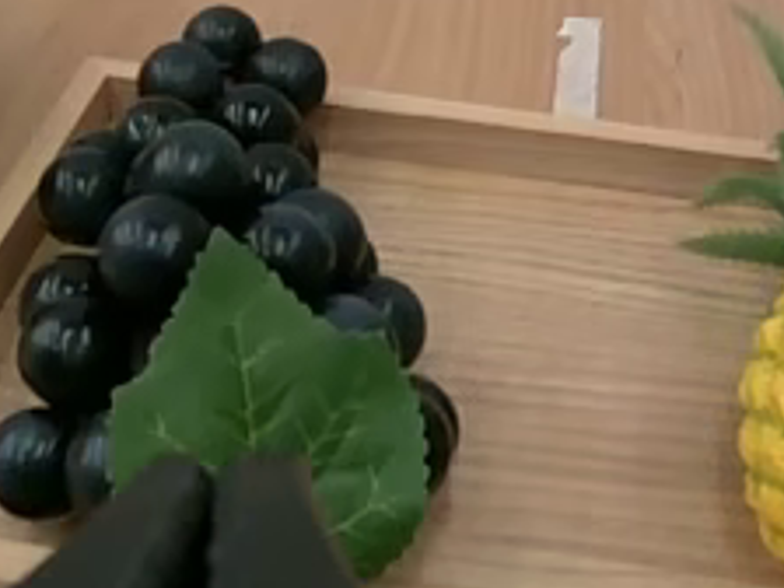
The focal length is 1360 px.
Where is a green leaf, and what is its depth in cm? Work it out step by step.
Location: (246, 372)
Edge pixels: (156, 349), (425, 513)
Apparent span = √((425 − 156)² + (513 − 349)²) = 315 px
Actual span ≈ 5.3 cm
Distance = focal length × actual span ÷ apparent span = 1360 × 5.3 ÷ 315 = 22.9 cm
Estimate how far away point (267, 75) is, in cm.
33.0
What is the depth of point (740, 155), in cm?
33.5
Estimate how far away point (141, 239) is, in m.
0.239
